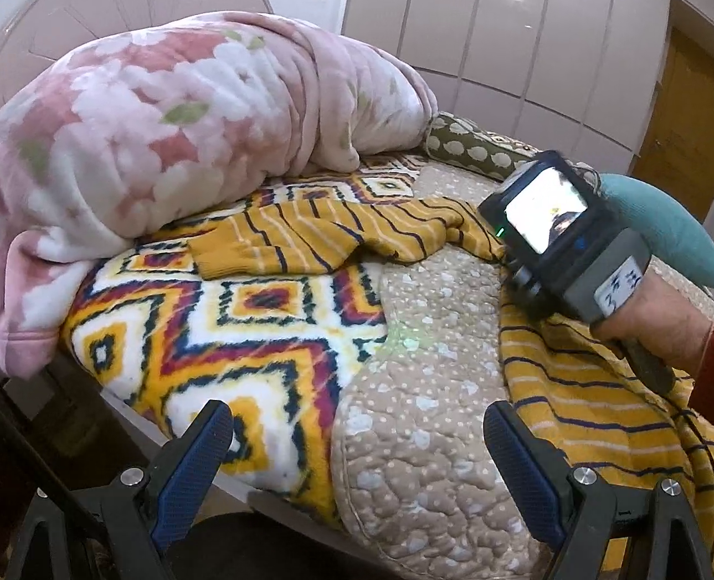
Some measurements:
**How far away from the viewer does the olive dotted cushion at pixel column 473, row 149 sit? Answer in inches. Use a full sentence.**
The camera sees the olive dotted cushion at pixel column 473, row 149 at a depth of 26.3 in.

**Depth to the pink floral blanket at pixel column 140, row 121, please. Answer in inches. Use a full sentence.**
From the viewpoint of this photo, the pink floral blanket at pixel column 140, row 121 is 10.0 in away.

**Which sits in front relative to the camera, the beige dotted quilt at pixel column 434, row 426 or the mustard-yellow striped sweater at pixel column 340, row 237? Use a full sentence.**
Of the two, the beige dotted quilt at pixel column 434, row 426 and the mustard-yellow striped sweater at pixel column 340, row 237, the one nearest the camera is the beige dotted quilt.

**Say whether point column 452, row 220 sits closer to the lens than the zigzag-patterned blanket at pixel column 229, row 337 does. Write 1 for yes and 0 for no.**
0

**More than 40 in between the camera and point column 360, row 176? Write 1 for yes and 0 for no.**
0

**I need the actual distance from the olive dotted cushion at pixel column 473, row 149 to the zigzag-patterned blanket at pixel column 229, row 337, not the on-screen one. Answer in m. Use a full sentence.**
A string stretched from the olive dotted cushion at pixel column 473, row 149 to the zigzag-patterned blanket at pixel column 229, row 337 would measure 0.654 m.

